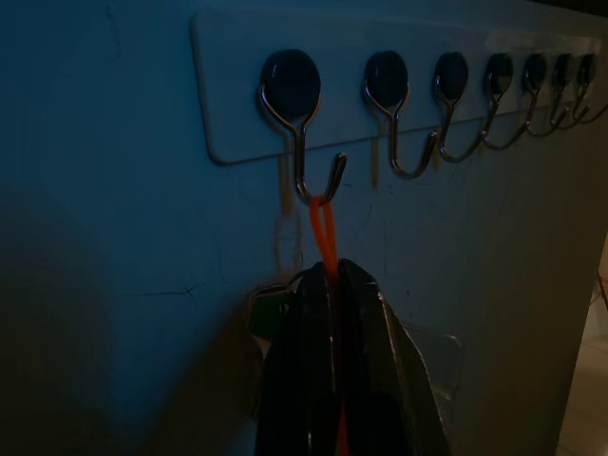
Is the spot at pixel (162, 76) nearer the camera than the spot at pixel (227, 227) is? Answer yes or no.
yes
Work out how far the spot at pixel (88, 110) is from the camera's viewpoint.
7.8 cm
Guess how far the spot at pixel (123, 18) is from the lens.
7.8 cm
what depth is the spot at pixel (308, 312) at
8.1 cm
